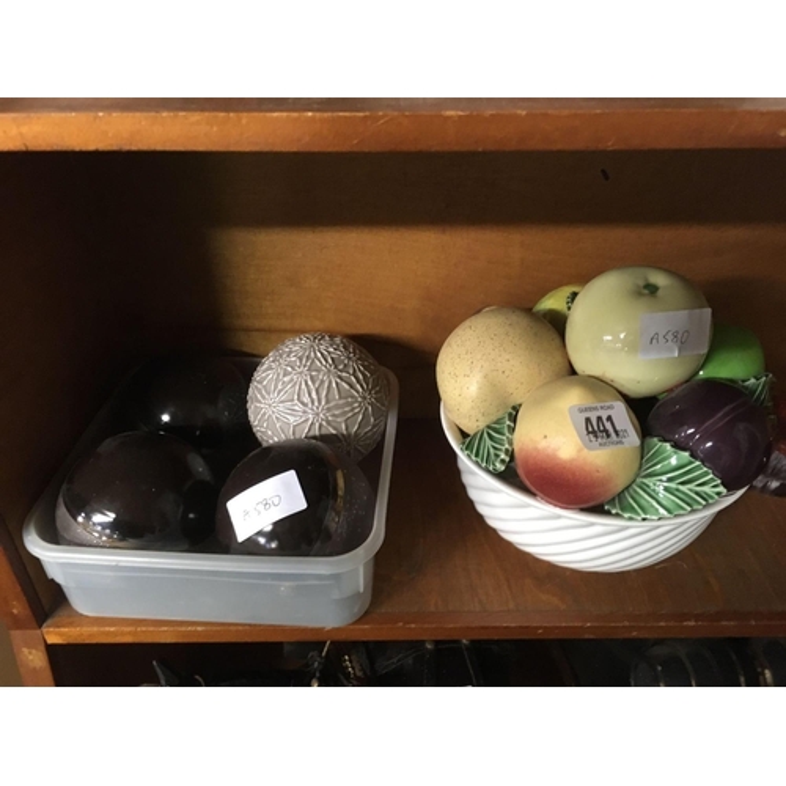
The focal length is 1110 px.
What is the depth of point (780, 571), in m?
0.75
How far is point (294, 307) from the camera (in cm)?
84.8
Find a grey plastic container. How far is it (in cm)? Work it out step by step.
Location: (211, 571)
Edges: (44, 568), (371, 565)
Apparent span = √((371 − 44)² + (568 − 565)²) = 327 px
True span ≈ 20.5 cm
Distance = focal length × true span / apparent span = 1110 × 20.5 / 327 = 69.6 cm
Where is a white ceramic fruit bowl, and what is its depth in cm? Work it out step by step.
Location: (576, 525)
Edges: (469, 494), (683, 547)
Apparent span = √((683 − 469)² + (547 − 494)²) = 220 px
True span ≈ 13.9 cm
Distance = focal length × true span / apparent span = 1110 × 13.9 / 220 = 70.1 cm
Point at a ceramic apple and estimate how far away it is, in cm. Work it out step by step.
Location: (639, 330)
Edges: (566, 330), (711, 329)
Apparent span = √((711 − 566)² + (330 − 329)²) = 145 px
True span ≈ 8.8 cm
Distance = focal length × true span / apparent span = 1110 × 8.8 / 145 = 67.4 cm
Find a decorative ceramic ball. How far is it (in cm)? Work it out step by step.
Location: (139, 495)
Edges: (57, 505), (217, 486)
Apparent span = √((217 − 57)² + (505 − 486)²) = 161 px
True span ≈ 10.0 cm
Distance = focal length × true span / apparent span = 1110 × 10.0 / 161 = 68.9 cm
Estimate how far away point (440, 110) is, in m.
0.58
